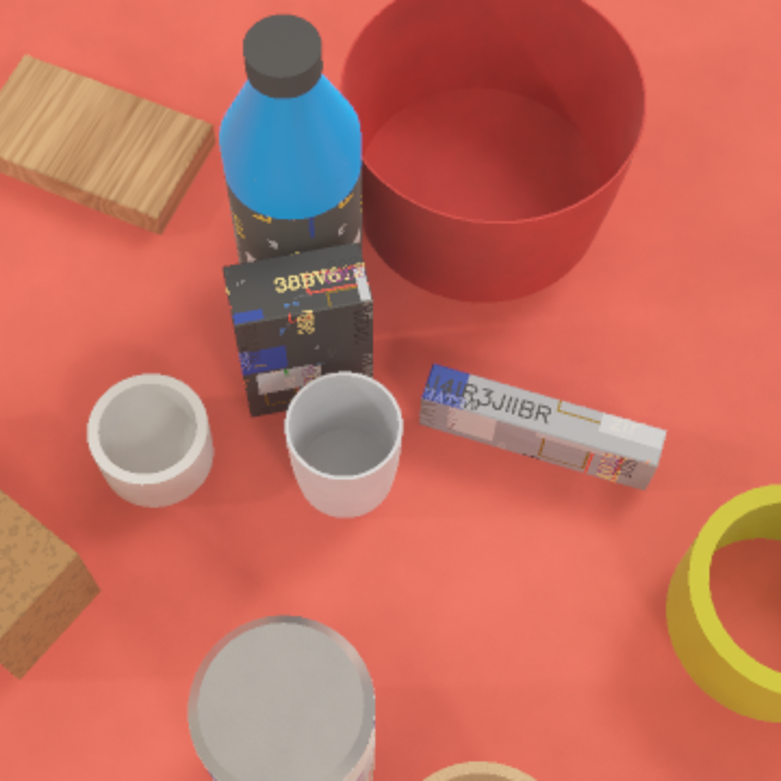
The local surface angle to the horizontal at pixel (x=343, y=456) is 0°.
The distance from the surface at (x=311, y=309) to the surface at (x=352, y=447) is 97 millimeters.
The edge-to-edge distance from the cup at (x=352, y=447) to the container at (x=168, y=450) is 38 millimeters.
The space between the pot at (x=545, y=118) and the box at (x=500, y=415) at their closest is 49 millimeters.
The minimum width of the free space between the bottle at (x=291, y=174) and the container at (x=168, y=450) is 56 millimeters.
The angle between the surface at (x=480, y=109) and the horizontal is 0°.
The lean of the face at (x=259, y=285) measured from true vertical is 90°.
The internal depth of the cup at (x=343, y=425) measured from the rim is 54 millimeters.
